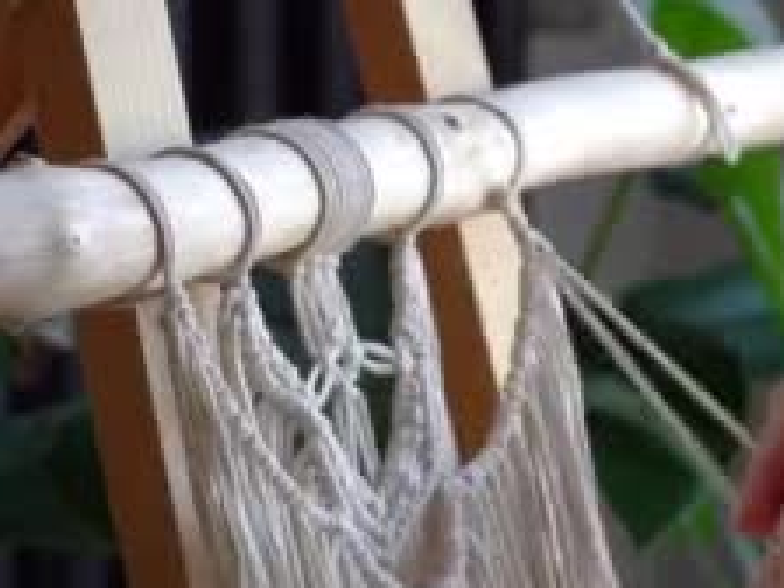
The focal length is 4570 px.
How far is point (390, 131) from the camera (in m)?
1.223
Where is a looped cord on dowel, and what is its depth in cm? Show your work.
Pixel: (152, 218)
Edge pixels: (124, 162), (152, 295)
Size in the image = √((152 - 124)² + (295 - 162)²) = 136 px
Real size ≈ 3.4 cm
Distance = focal length × real size / size in the image = 4570 × 3.4 / 136 = 114.2 cm
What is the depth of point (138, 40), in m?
1.178
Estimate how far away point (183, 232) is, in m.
1.142
